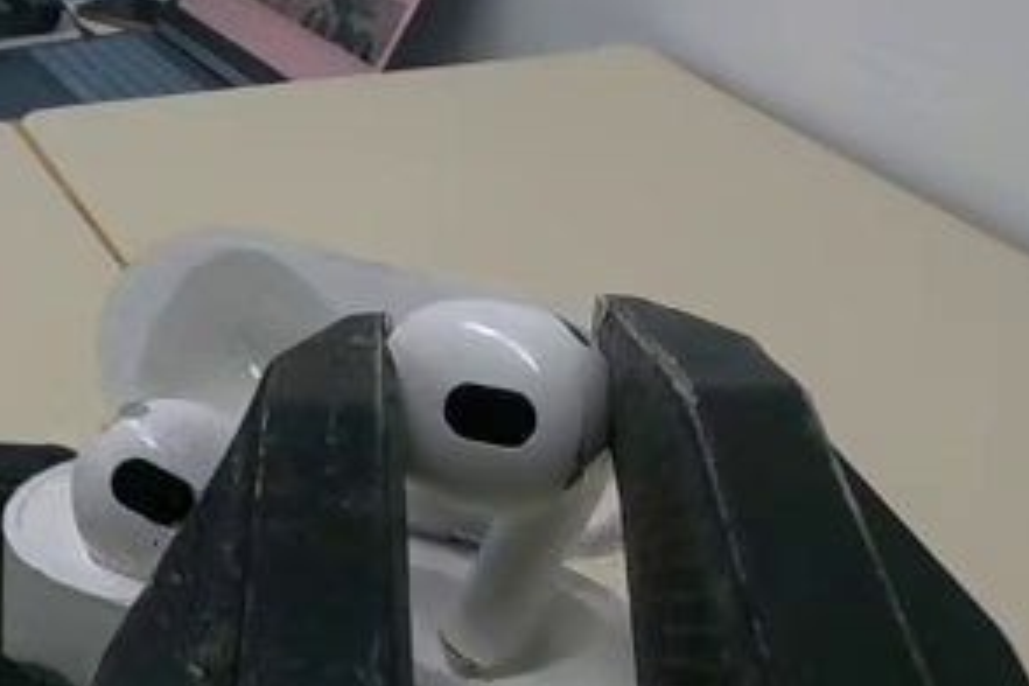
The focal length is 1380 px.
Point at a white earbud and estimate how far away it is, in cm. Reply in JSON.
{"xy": [138, 481], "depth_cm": 11.8}
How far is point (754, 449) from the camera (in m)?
0.074
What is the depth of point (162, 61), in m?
1.056
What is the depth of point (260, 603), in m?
0.066
